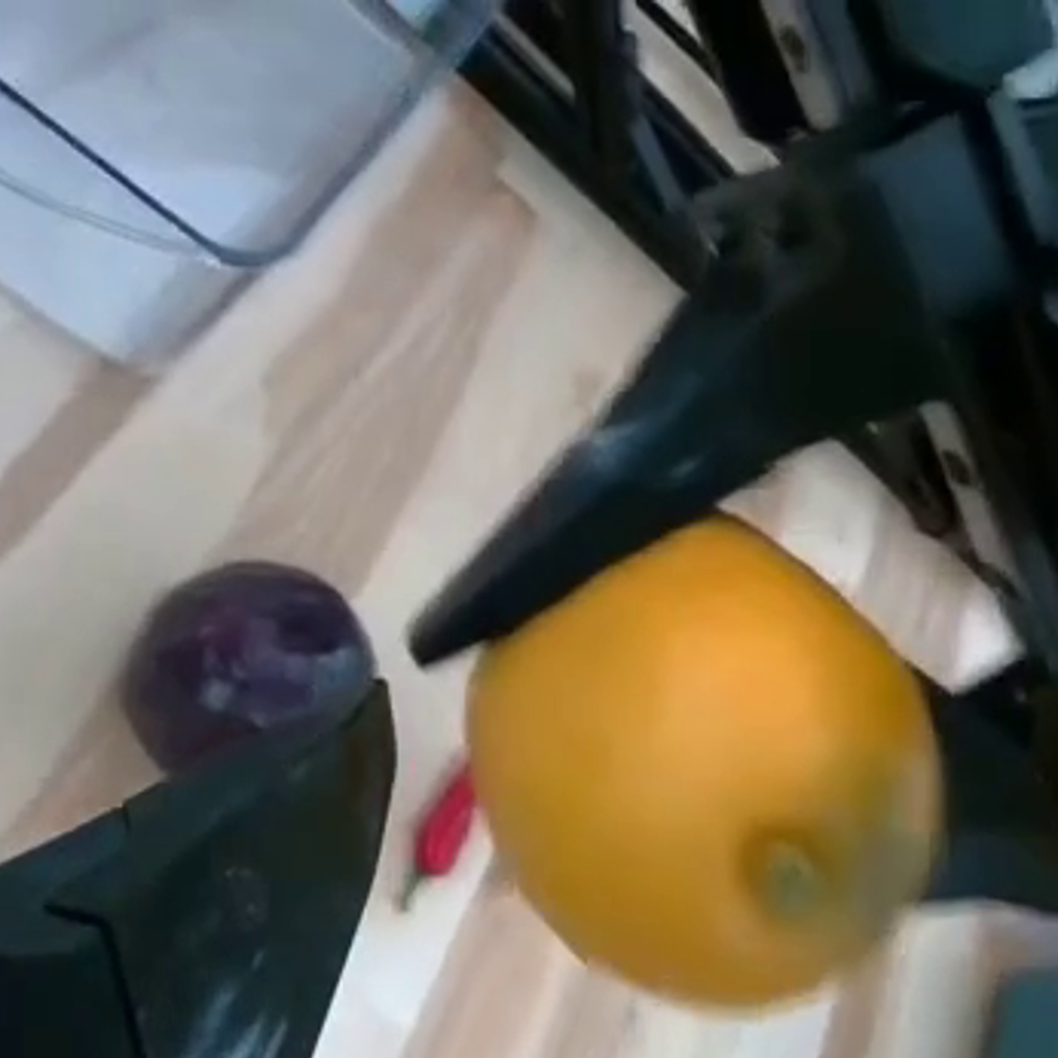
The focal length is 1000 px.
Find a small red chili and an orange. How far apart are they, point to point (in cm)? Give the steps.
Small red chili: pixel (441, 824), depth ~ 32.7 cm
Orange: pixel (701, 759), depth ~ 10.3 cm
Gap across the image ~ 9.6 cm
Depth gap = 32.7 - 10.3 = 22.4 cm
Distance = sqrt(gap across the image**2 + depth gap**2) = sqrt(9.6**2 + 22.4**2) = 24.4 cm
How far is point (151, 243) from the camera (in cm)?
32.8
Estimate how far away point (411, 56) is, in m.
0.424
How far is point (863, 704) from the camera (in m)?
0.111
